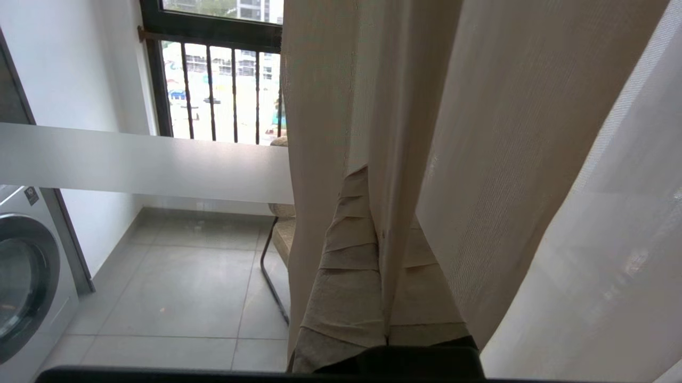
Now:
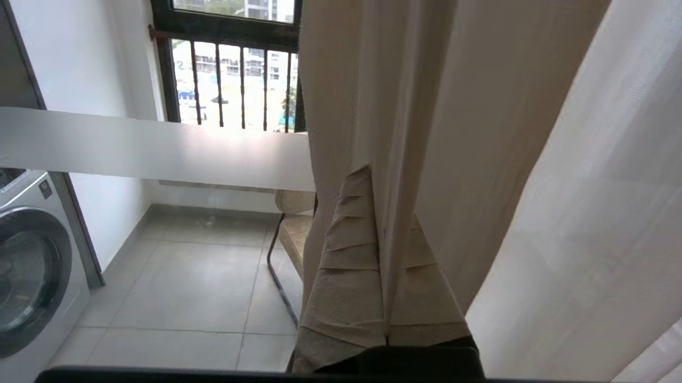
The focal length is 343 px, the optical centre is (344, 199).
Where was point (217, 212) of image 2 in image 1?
[209, 215]
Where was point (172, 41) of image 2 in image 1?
[162, 43]
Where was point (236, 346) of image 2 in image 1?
[230, 351]
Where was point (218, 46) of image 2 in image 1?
[209, 47]
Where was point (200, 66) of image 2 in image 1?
[192, 65]
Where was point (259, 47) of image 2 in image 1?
[251, 49]
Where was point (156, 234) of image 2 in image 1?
[148, 238]
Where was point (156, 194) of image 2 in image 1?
[145, 198]
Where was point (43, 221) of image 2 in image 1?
[29, 228]
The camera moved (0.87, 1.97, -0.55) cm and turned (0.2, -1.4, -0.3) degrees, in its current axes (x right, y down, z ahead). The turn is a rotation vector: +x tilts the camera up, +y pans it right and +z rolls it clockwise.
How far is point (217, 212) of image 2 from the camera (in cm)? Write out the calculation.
Match in image 1: (209, 215)
Lens distortion: small
Corrected for the turn = (209, 215) rotated by (-0.2, 1.4, 0.3) degrees = (218, 215)
Disparity in y = 215 - 212 = 3 px, too small to triangulate
Depth: about 211.8 cm
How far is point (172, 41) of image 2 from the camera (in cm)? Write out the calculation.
Match in image 1: (162, 43)
Lens distortion: small
Corrected for the turn = (162, 43) rotated by (-0.2, 1.4, 0.3) degrees = (174, 45)
Disparity in y = 45 - 41 = 4 px, too small to triangulate
Depth: about 175.2 cm
